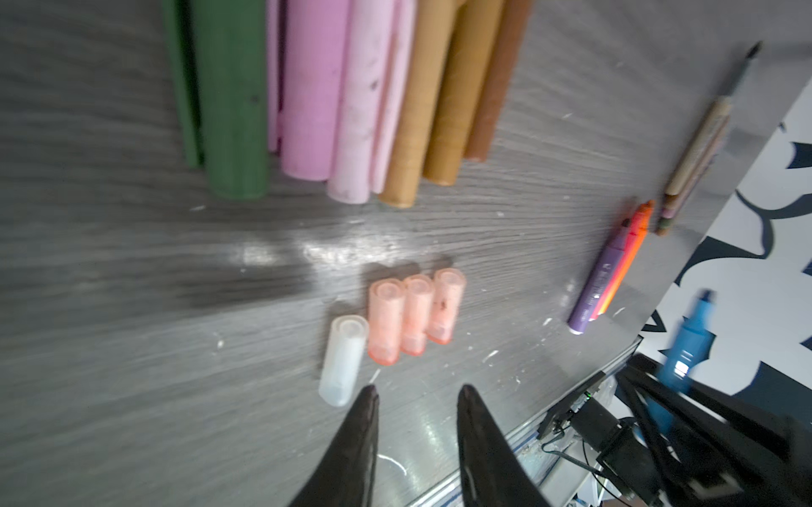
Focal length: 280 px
1. How far is the fingertip position from the translucent pinkish pen cap @ (449, 279)? No need to be exact.
2 inches
2. Which side would I find the orange pen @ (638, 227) on relative to my fingers, left or right?
right
3. If the gripper moves 10 inches in the direction it points, is it still short of the orange pen, or not?
no
